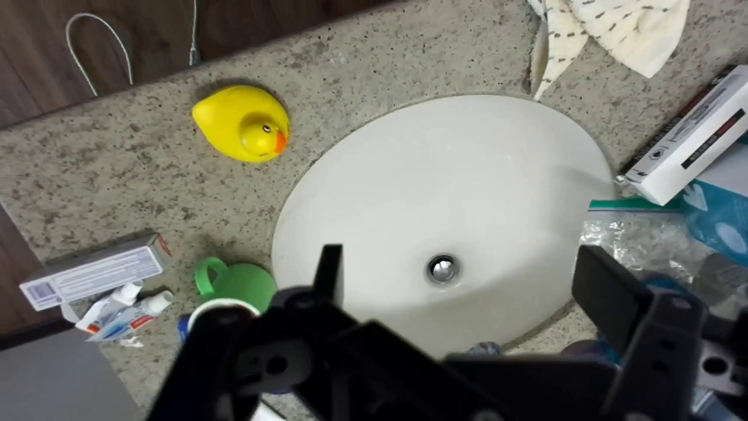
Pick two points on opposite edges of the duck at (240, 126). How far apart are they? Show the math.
True span ≈ 7.8 cm
Opposite edges: (212, 146), (278, 101)
Span in the image = √((278 − 212)² + (146 − 101)²) = 80 px
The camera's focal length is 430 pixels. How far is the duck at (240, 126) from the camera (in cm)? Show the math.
Distance from the camera = focal length × true span / span in the image = 430 × 7.8 / 80 = 41.9 cm
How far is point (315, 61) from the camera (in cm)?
42.7
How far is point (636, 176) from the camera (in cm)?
47.8
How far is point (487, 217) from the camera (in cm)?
54.1
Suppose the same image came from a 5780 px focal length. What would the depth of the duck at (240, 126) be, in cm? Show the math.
Distance from the camera = focal length × true span / span in the image = 5780 × 7.8 / 80 = 563.5 cm
